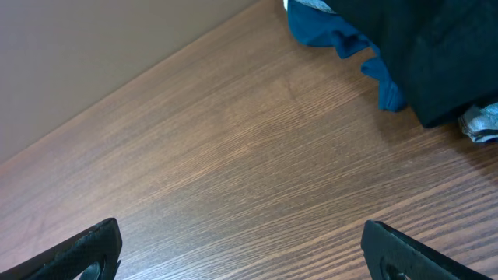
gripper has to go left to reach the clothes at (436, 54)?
No.
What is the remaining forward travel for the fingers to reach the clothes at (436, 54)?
12.7 centimetres.
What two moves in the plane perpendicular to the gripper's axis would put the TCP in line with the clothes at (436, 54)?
14.2 centimetres to the right, 5.1 centimetres up.
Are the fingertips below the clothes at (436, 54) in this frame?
Yes.
